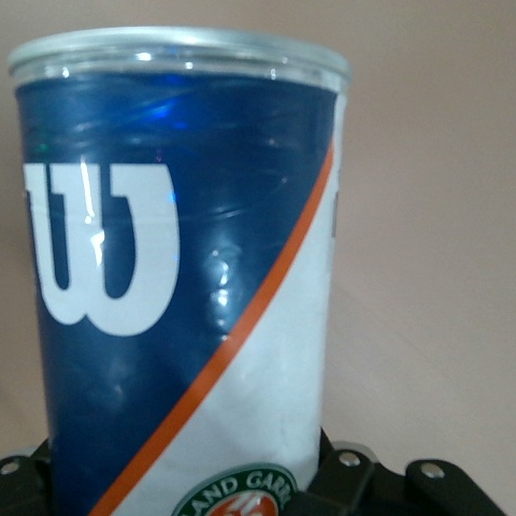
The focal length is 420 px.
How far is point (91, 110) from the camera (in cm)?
7.6
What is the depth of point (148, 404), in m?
0.083
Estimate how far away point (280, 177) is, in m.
0.083
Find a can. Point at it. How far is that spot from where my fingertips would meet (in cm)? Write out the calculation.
Where the fingertips would meet: pixel (193, 411), depth ≈ 16.4 cm
Can: pixel (181, 145), depth ≈ 7.5 cm
Ahead = object depth − fingertip depth = 7.5 − 16.4 = -8.9 cm
Right of the fingertips ≈ 0.4 cm
Down from the fingertips ≈ -8.0 cm
Straight-line distance = √(ahead² + right² + down²) = √((-8.9)² + 0.4² + (-8.0)²) = 12.0 cm
